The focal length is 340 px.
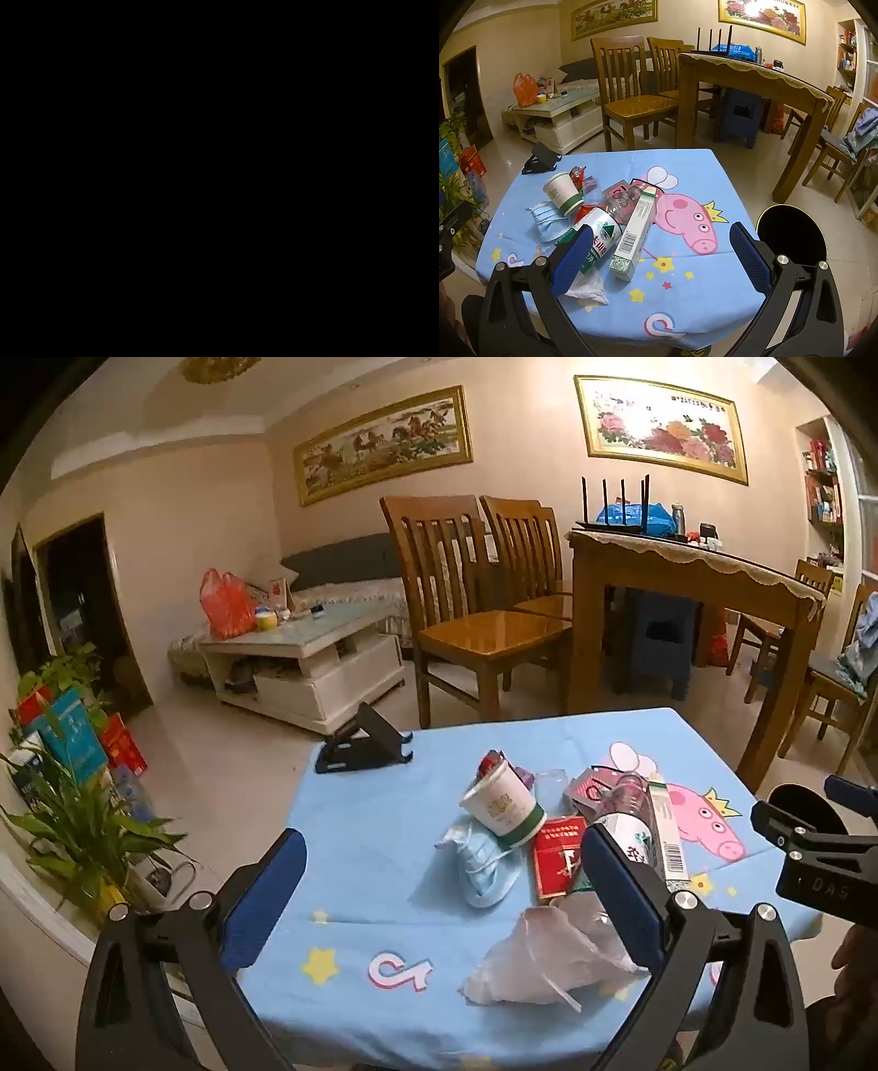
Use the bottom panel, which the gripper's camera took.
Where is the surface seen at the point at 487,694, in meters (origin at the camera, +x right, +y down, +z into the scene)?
(0.131, -0.119, 0.949)

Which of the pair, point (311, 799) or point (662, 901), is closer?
point (662, 901)

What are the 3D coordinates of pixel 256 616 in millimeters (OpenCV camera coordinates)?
(-992, -647, 1530)

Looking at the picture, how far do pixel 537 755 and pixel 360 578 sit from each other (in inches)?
106.36

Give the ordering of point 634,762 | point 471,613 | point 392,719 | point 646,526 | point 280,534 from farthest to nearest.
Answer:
point 280,534 > point 392,719 > point 471,613 > point 646,526 > point 634,762

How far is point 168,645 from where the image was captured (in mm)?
2254

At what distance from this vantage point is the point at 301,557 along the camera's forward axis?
2.85 metres

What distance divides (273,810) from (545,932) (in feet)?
3.72

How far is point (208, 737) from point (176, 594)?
6.004 feet

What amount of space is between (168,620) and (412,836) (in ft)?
10.73

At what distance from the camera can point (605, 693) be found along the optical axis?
152.5cm

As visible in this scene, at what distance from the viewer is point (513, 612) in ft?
4.14

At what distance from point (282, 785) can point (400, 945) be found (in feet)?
3.64

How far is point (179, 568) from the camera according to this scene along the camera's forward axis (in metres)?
2.11

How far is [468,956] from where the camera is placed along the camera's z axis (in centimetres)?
24.7

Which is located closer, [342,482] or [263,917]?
[263,917]

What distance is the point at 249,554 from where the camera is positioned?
2.76 meters

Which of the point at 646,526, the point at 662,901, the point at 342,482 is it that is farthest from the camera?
the point at 342,482

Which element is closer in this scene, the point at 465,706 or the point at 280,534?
the point at 465,706

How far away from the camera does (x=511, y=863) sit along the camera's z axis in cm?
32.0

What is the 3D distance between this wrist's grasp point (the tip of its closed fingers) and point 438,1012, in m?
0.20

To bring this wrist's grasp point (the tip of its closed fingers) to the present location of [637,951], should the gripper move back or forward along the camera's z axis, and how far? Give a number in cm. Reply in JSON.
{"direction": "back", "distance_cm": 7.0}

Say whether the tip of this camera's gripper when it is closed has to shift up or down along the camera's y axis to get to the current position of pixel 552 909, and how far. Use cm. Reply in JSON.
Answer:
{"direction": "down", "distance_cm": 8.6}

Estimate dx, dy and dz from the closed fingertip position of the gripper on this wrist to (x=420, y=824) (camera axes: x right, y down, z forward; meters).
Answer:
(-0.024, 0.068, 0.253)

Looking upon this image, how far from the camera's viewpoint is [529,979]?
0.19 metres

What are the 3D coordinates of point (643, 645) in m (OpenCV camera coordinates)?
(0.949, -0.427, 1.339)

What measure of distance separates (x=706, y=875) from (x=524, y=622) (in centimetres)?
102.5
